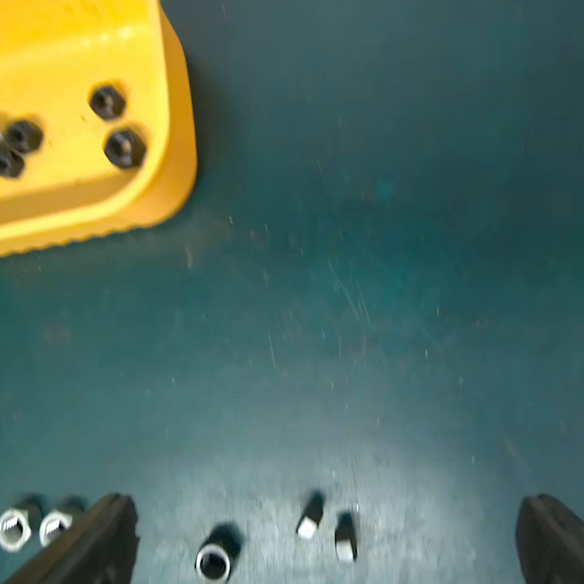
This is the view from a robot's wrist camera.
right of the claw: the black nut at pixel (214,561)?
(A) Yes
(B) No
B

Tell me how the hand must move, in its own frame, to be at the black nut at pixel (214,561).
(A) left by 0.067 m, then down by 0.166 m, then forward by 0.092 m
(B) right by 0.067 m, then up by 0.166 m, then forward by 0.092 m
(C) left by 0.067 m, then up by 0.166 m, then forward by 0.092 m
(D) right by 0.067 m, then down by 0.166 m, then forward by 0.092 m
A

